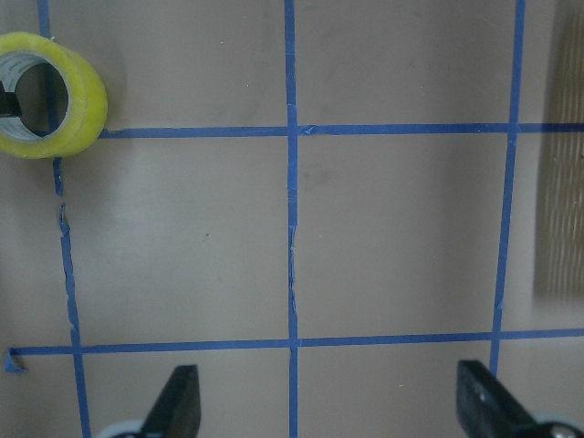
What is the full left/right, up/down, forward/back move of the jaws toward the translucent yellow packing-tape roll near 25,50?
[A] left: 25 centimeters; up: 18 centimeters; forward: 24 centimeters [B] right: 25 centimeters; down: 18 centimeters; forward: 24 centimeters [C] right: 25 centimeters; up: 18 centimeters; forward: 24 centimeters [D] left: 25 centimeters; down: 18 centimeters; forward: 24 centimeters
A
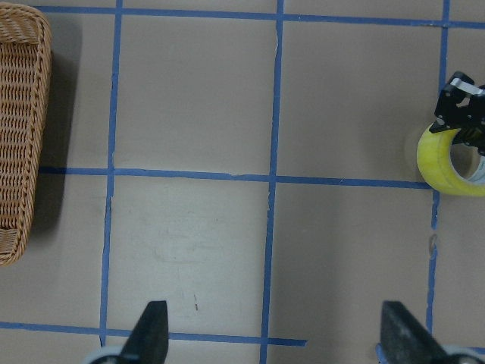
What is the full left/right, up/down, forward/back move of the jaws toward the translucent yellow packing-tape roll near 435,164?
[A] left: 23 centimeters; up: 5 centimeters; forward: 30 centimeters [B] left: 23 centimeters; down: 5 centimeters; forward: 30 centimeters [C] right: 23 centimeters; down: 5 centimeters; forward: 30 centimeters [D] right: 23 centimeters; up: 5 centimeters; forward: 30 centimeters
D
